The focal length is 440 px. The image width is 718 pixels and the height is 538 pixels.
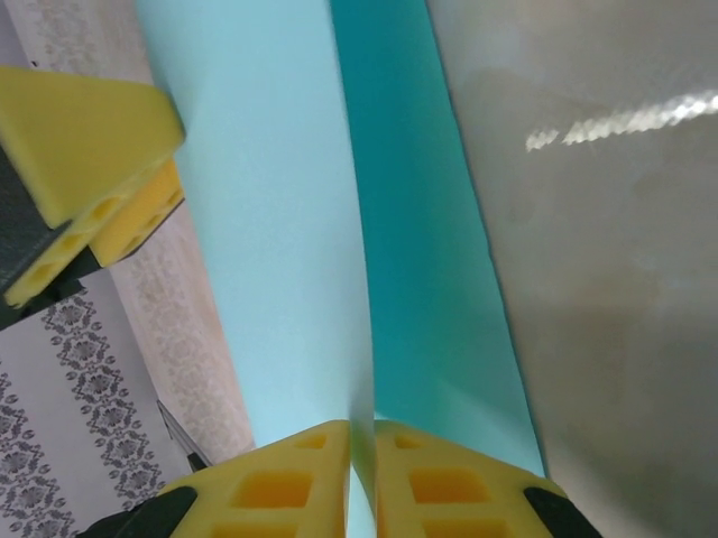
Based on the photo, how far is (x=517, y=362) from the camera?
8.7 centimetres

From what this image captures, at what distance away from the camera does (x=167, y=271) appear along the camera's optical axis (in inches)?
12.56

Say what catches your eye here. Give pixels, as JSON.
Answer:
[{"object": "paper", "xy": [268, 223]}]

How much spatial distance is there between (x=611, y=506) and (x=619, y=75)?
7.4cm

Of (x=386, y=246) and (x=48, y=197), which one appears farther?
(x=386, y=246)

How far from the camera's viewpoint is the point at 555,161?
0.068m

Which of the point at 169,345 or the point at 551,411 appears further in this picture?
the point at 169,345

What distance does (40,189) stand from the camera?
0.076 m

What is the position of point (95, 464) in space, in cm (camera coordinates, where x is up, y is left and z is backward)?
(-29.5, 40.7, -67.3)

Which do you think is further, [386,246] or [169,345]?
[169,345]

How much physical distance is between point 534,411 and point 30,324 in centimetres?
74.7

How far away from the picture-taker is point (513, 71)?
0.227ft

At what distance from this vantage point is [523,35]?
0.217 feet

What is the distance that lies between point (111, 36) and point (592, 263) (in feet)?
0.896

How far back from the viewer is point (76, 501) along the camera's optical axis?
0.660 metres

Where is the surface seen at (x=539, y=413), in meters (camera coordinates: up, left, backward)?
(-0.028, -0.036, -0.087)

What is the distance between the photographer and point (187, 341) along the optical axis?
1.122 ft
